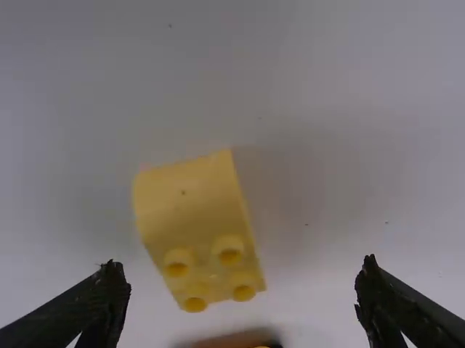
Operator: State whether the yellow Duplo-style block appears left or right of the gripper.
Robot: left
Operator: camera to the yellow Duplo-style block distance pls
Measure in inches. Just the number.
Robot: 3.2
